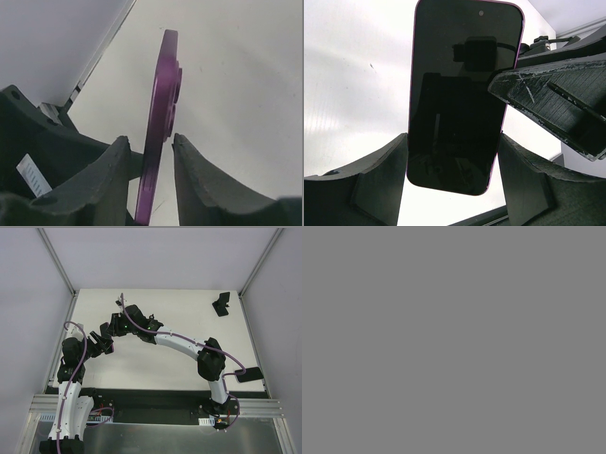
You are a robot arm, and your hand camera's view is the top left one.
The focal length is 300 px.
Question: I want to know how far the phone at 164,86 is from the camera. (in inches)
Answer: 4.7 inches

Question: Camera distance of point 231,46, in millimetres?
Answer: 362 millimetres

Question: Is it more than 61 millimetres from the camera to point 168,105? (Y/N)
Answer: Y

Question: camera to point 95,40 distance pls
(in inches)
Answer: 22.6 inches

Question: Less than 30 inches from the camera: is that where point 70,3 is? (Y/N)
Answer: Y

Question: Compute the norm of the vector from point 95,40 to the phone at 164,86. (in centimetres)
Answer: 48.7 centimetres

